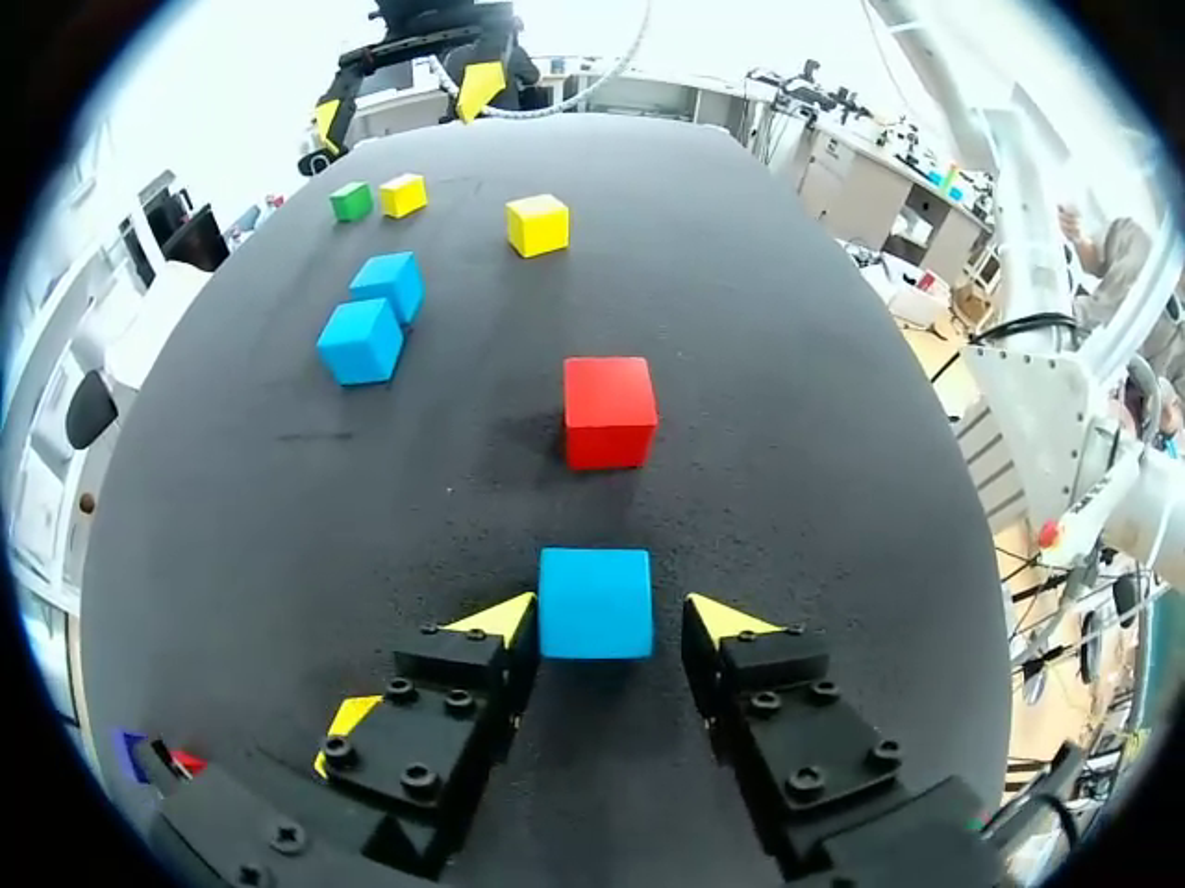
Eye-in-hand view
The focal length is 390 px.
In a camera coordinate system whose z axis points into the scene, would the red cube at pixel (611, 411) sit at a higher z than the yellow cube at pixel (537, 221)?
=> no
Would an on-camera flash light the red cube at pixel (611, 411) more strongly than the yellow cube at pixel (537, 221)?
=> yes
